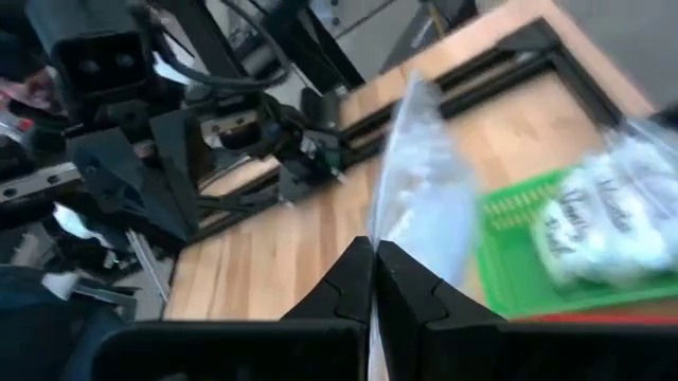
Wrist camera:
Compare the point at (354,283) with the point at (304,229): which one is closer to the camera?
The point at (354,283).
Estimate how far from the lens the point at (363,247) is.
Around 9.5 centimeters.
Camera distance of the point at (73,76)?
Around 19.9 centimeters.
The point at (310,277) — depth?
Around 47.4 centimeters.
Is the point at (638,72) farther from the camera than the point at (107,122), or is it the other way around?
The point at (638,72).
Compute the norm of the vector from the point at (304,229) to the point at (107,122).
Around 34.7 centimeters.
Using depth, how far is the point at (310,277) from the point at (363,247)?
Around 39.6 centimeters.
